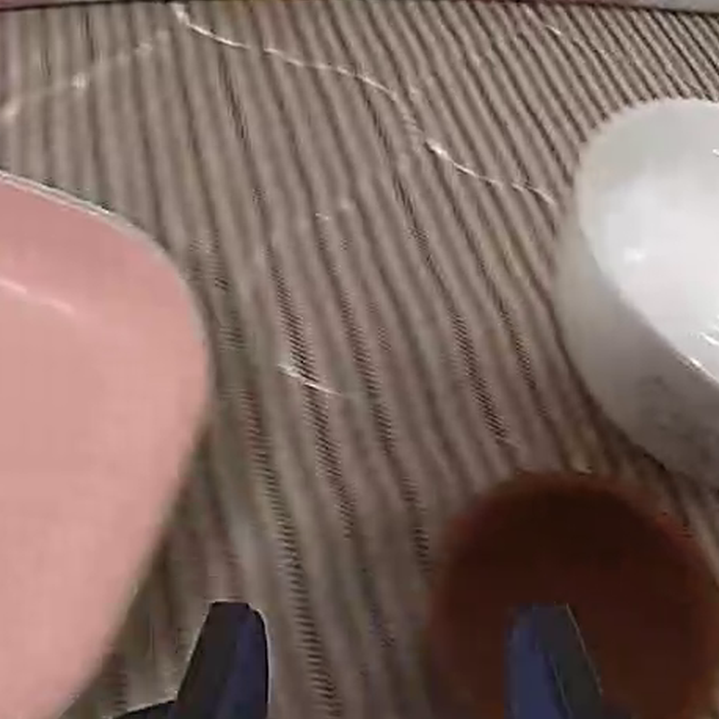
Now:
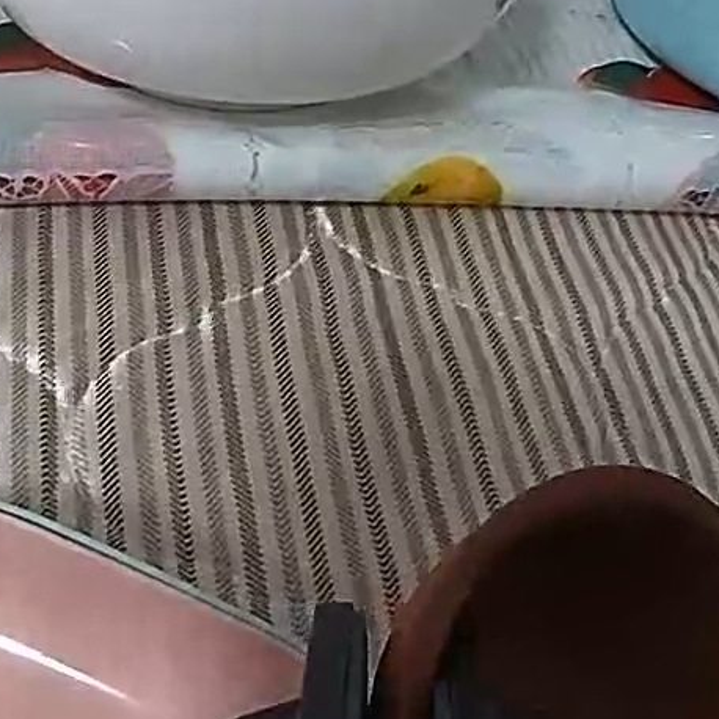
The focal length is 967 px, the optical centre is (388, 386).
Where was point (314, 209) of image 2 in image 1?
[171, 4]
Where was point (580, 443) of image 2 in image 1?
[387, 150]
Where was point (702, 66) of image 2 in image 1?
out of view
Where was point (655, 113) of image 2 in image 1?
out of view
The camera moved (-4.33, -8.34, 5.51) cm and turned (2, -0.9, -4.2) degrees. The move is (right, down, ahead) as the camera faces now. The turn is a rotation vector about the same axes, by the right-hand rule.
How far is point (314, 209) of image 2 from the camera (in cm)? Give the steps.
Same point in image 1: (171, 4)
Lens distortion: too large to triangulate
Depth by eye ≈ 29.3 cm
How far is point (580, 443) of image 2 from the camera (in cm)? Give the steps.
Same point in image 1: (387, 150)
Lens distortion: small
With the camera's turn undone = (387, 150) rotated by (-2, 0.9, 4.2) degrees = (418, 187)
Disparity in y = 187 - 443 = -256 px
Pixels from centre = 187 - 386 = -199 px
Depth = (focal length * move down - pixels from centre * move ahead) / disparity = (967 * (-8.34) - (-199) * 5.51) / (-256) = (-8064.78 - (-1096.49)) / (-256) = -6968.29 / (-256) = 27.2 cm
